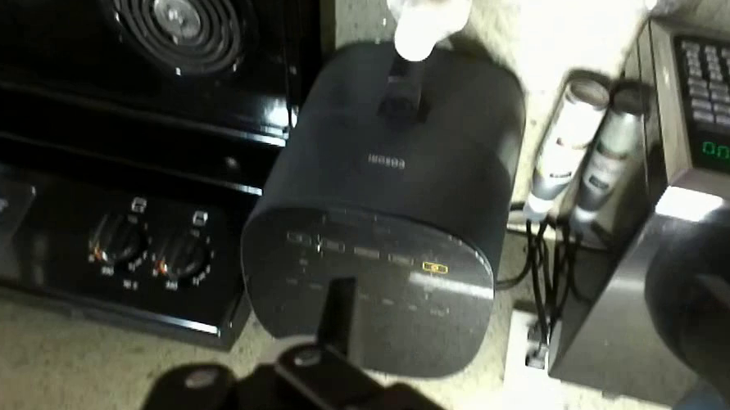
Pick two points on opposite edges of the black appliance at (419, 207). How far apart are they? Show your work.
Real size ≈ 24.4 cm
Endpoints: (267, 180), (506, 223)
Apparent size = √((506 − 267)² + (223 − 180)²) = 243 px
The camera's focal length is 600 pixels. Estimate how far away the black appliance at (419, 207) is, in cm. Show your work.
Distance from the camera = focal length × real size / apparent size = 600 × 24.4 / 243 = 60.2 cm
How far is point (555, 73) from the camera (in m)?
0.721
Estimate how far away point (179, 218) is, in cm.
68.7
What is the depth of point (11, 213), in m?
0.689
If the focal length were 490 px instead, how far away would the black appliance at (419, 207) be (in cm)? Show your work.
Distance from the camera = focal length × real size / apparent size = 490 × 24.4 / 243 = 49.2 cm
